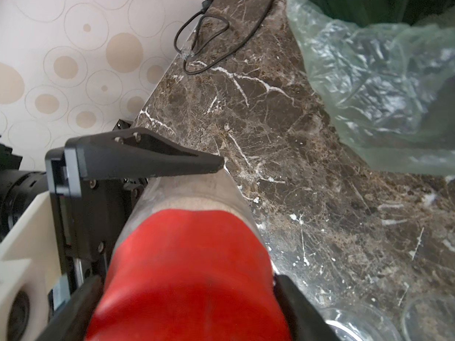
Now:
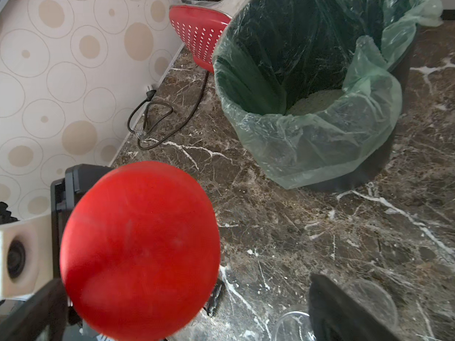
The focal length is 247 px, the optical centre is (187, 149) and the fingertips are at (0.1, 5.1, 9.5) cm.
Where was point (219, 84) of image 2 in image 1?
out of view
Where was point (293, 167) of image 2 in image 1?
[403, 136]
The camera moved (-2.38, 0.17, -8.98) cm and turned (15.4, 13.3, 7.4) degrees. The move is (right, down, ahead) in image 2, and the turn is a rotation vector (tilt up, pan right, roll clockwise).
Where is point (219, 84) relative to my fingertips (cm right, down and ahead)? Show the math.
Same point in image 1: out of view, so can't triangulate
Depth by eye: about 29.4 cm
Right of the camera: about 3.8 cm
Down from the camera: about -7.2 cm
From the fingertips = (right, down, depth) - fingertips = (3.8, -7.2, 29.4) - (0.1, 5.1, 9.5) = (3.7, -12.3, 19.9) cm
Between the fingers? no
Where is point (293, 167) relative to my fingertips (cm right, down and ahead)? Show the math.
Same point in image 1: (403, 136)
Lens distortion: small
Without the rotation = (403, 136) rotated by (-15.4, -13.3, -7.4) degrees = (320, 179)
Shift in x = 320 - 293 = 27 px
Pixels from centre = 320 - 187 = 133 px
Depth = (focal length * move right - pixels from centre * move ahead) / shift = (247 * (-2.38) - 133 * (-8.98)) / 27 = (-587.86 - (-1194.34)) / 27 = 606.48 / 27 = 22.5 cm
Right of the camera = (x - centre x) * depth / focal length = (293 - 187) * 22.5 / 247 = 9.7 cm
Down from the camera = (y - centre y) * depth / focal length = (167 - 149) * 22.5 / 247 = 1.6 cm
From the fingertips = (right, down, depth) - fingertips = (9.7, 1.6, 22.5) - (0.1, 5.1, 9.5) = (9.6, -3.5, 13.0) cm
Between the fingers? no
